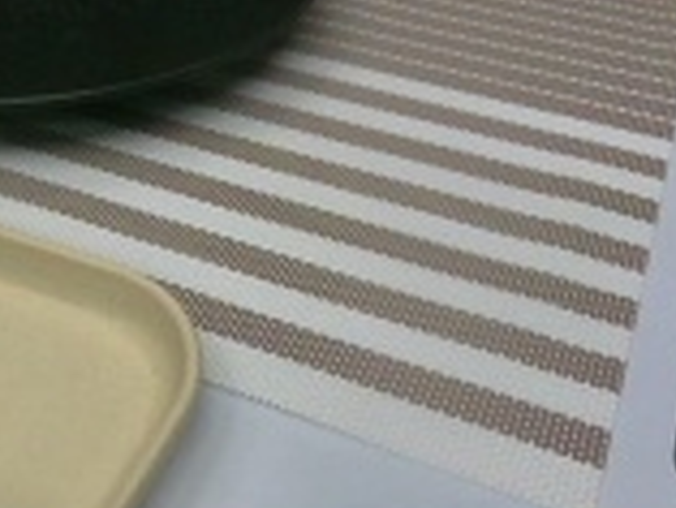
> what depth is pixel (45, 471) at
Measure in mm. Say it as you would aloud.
one hundred eighty-four millimetres
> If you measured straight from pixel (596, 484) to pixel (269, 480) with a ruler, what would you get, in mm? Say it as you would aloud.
sixty-seven millimetres
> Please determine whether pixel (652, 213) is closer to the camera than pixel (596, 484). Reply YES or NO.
NO
